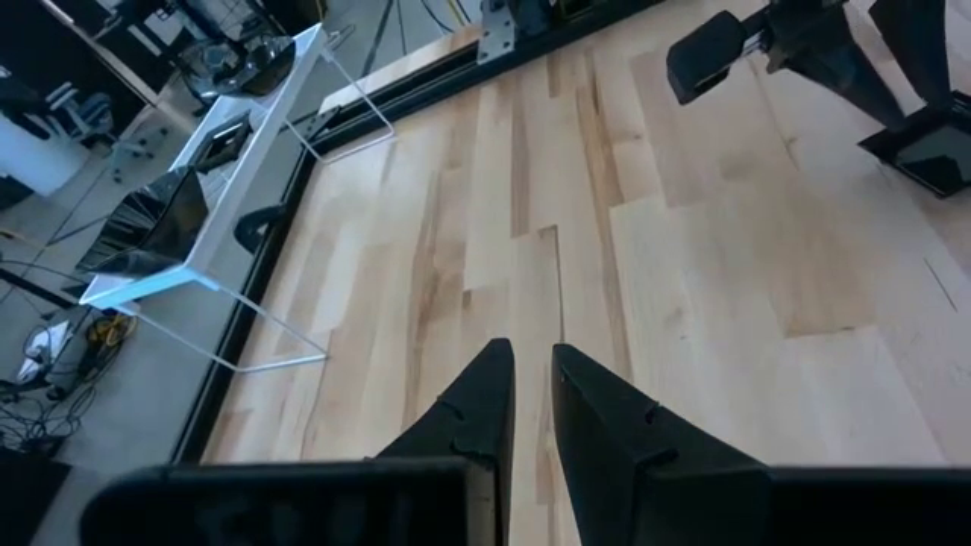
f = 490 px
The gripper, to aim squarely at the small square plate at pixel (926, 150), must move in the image up.
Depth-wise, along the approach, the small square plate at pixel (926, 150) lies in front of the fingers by 215mm.
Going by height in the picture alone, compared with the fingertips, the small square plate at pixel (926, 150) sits higher.
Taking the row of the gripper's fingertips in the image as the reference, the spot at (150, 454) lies below it.
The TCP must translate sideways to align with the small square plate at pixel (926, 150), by 260mm right.
